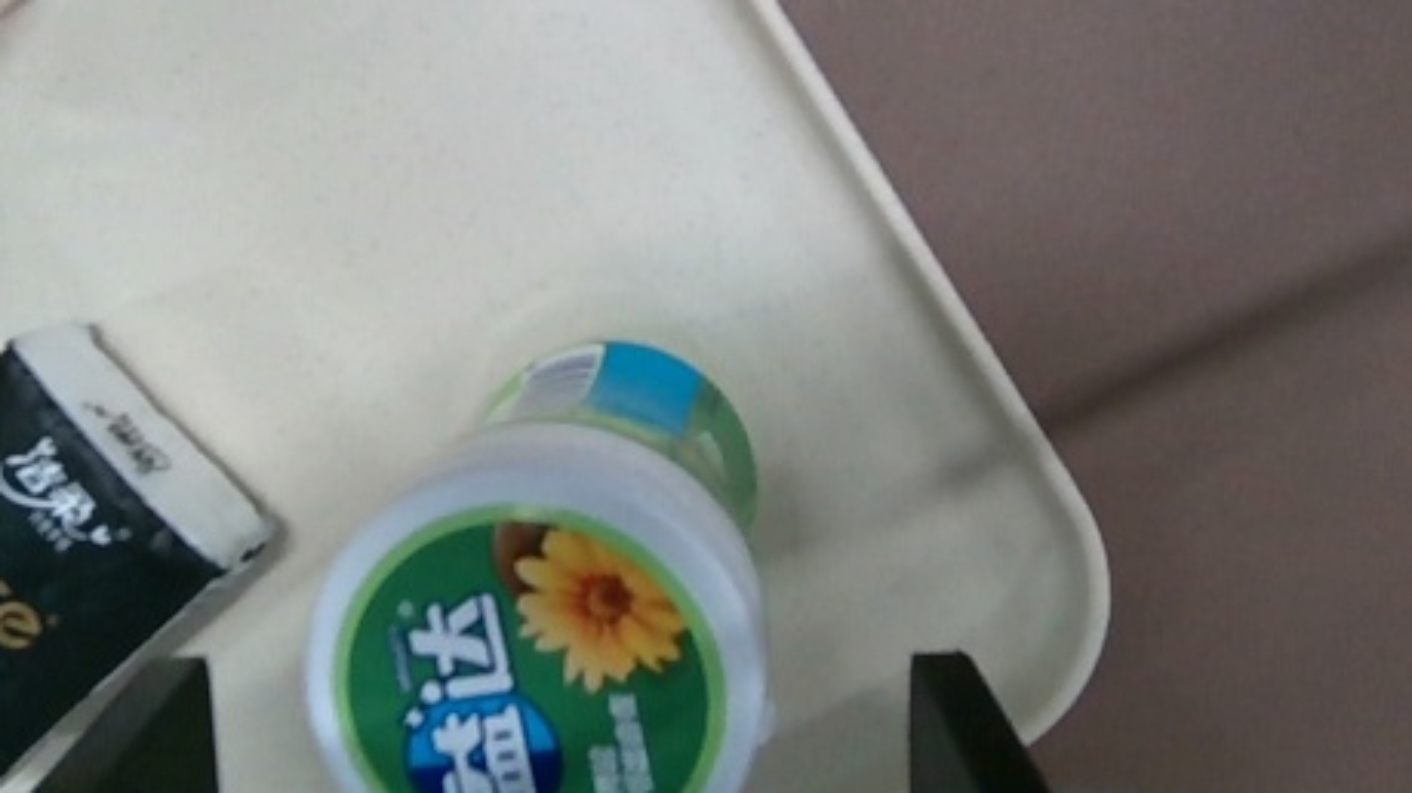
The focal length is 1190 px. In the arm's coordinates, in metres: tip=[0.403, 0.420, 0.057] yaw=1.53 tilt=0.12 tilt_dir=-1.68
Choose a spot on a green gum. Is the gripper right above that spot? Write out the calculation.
Green gum: at (546, 680)
Going straight down, the gripper lands at: (572, 666)
Gap right in the image ≈ 0.001 m
Gap up in the image ≈ 0.008 m
Image right, in the arm's axes = (cos(yaw), sin(yaw)) = (cos(1.53), sin(1.53)) = (0.041, 0.999)
Image up, in the arm's axes = (-sin(yaw), cos(yaw)) = (-0.999, 0.041)
Move = gap right * image right + gap up * image up = 0.001 * (0.041, 0.999) + 0.008 * (-0.999, 0.041) = (-0.008, 0.001) m
New position = tip + move = (0.403, 0.420) + (-0.008, 0.001) = (0.395, 0.421) m
Distance to move = sqrt((-0.008)^2 + 0.001^2) = 0.008 m
Lined up (within 0.02 m)? 0.008 < 0.02, so yes
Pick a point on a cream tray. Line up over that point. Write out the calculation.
Cream tray: at (422, 75)
Going straight down, the gripper lands at: (572, 666)
Gap right in the image ≈ -0.036 m
Gap up in the image ≈ 0.080 m
Image right, in the arm's axes = (cos(yaw), sin(yaw)) = (cos(1.53), sin(1.53)) = (0.041, 0.999)
Image up, in the arm's axes = (-sin(yaw), cos(yaw)) = (-0.999, 0.041)
Move = gap right * image right + gap up * image up = -0.036 * (0.041, 0.999) + 0.080 * (-0.999, 0.041) = (-0.081, -0.033) m
New position = tip + move = (0.403, 0.420) + (-0.081, -0.033) = (0.322, 0.387) m
Distance to move = sqrt((-0.081)^2 + (-0.033)^2) = 0.087 m
Lined up before the move (within 0.02 m)? 0.087 >= 0.02, so no
